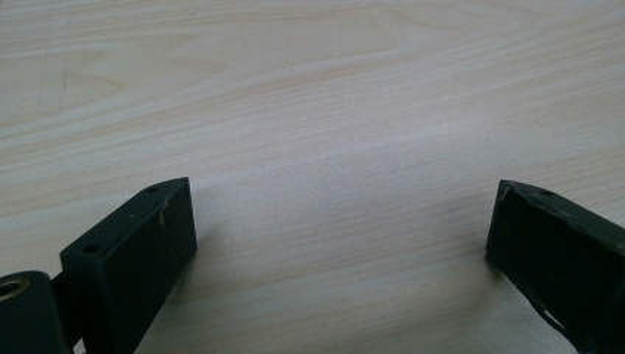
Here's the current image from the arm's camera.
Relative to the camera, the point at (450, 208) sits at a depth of 105 mm.
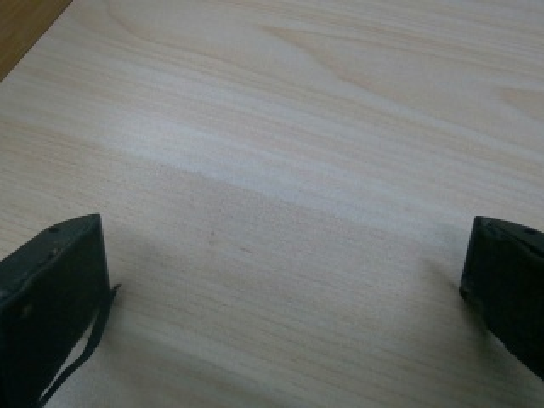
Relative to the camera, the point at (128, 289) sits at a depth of 95 mm.
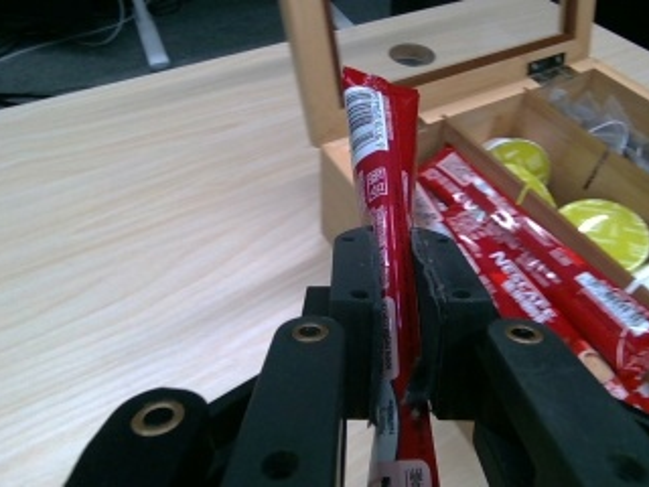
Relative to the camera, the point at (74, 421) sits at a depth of 227 mm.
